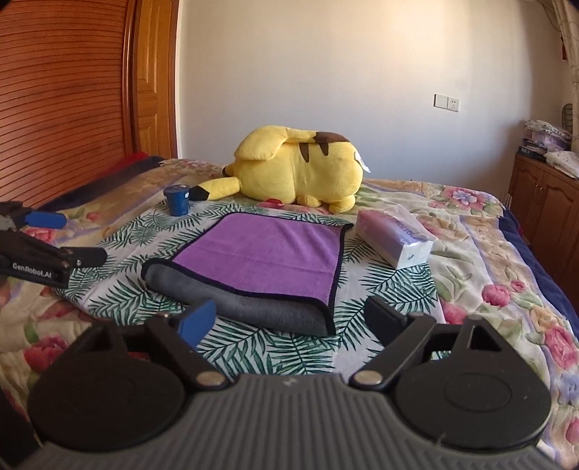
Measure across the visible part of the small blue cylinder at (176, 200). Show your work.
True span: about 7.7 cm
Edge pixels: (176, 184), (176, 216)
Span in pixels = 216 - 184 = 32 px
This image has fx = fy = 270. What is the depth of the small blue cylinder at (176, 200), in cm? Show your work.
Distance from the camera = focal length * true span / span in pixels = 270 * 7.7 / 32 = 65.0 cm
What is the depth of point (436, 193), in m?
0.874
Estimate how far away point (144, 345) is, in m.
0.079
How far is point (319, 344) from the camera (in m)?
0.307
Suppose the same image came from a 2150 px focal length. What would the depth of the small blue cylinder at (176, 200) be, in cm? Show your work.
Distance from the camera = focal length * true span / span in pixels = 2150 * 7.7 / 32 = 517.3 cm
